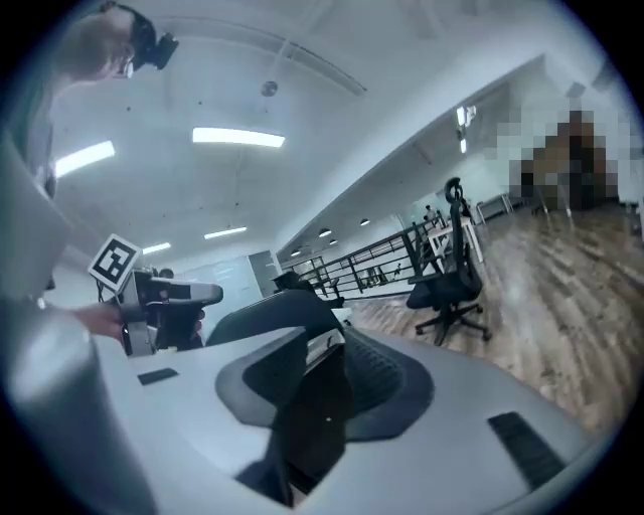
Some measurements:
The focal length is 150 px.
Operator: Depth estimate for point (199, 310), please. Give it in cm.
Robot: 18.1 centimeters.
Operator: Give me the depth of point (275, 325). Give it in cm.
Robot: 43.1 centimeters.
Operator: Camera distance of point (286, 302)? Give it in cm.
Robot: 48.5 centimeters.
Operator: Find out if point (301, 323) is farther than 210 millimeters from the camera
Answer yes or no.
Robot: Yes.
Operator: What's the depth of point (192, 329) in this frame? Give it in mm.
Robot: 175 millimeters.
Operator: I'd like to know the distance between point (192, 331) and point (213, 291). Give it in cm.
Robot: 7.8 centimeters.
